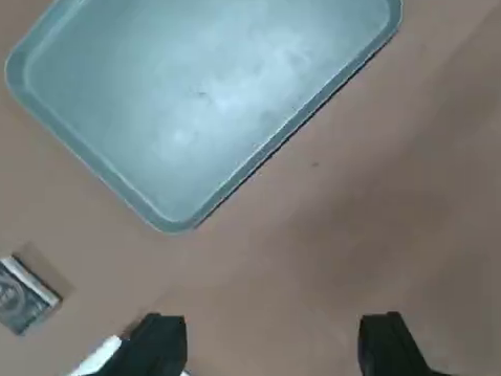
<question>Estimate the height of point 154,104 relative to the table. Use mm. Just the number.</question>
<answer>0</answer>
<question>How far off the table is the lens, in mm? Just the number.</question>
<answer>434</answer>
